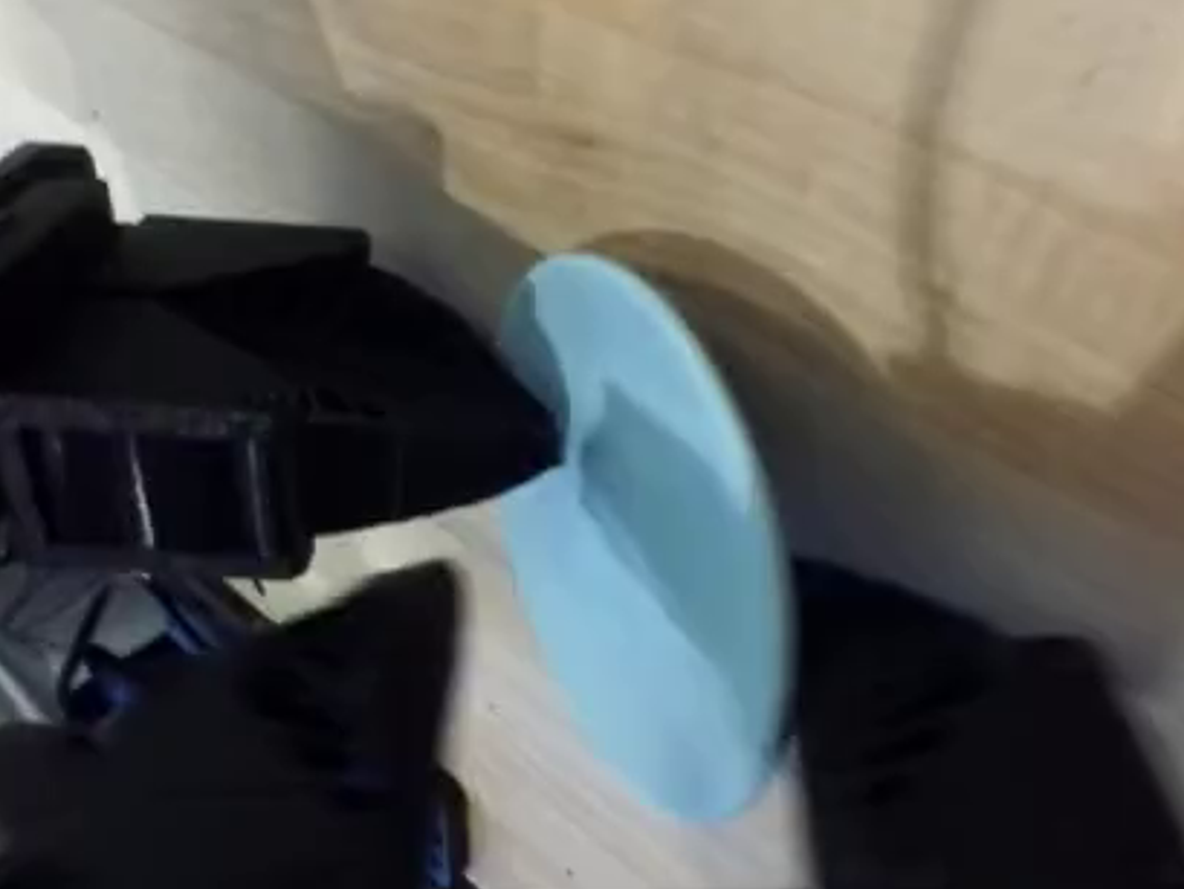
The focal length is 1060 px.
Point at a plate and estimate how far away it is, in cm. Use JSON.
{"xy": [652, 574], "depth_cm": 21.2}
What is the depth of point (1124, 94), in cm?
13.5
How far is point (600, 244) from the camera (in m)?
0.209
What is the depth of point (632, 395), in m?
0.196
